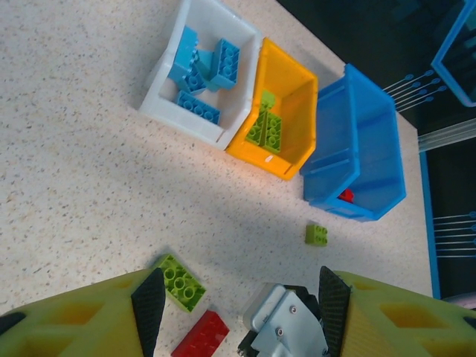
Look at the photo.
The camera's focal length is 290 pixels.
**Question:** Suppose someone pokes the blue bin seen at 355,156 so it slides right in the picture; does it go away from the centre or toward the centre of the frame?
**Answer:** away from the centre

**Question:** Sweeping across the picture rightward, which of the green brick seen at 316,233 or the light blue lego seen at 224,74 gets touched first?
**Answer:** the light blue lego

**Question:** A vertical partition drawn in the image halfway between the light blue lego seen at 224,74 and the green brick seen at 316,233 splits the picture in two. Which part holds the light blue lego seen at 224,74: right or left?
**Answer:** left

